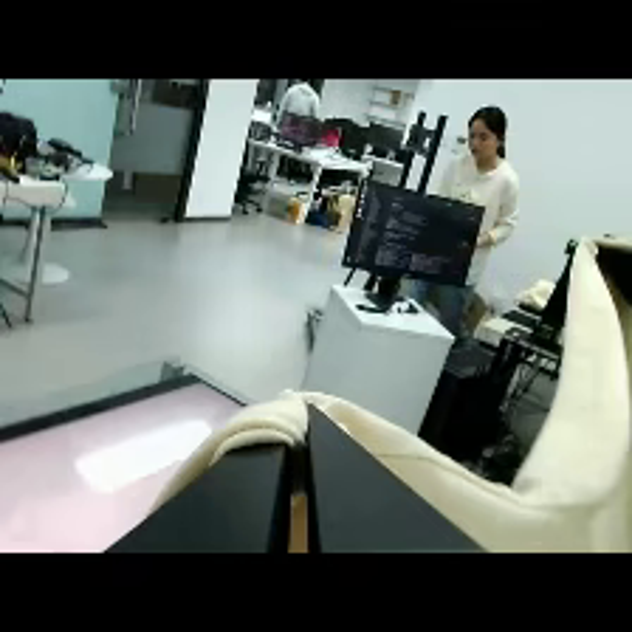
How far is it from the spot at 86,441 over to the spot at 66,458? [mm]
~73 mm.
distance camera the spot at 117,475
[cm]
~125.0 cm.
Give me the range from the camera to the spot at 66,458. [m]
~1.256 m.
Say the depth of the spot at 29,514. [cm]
~108.9 cm.
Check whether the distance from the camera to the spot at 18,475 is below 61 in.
Yes.
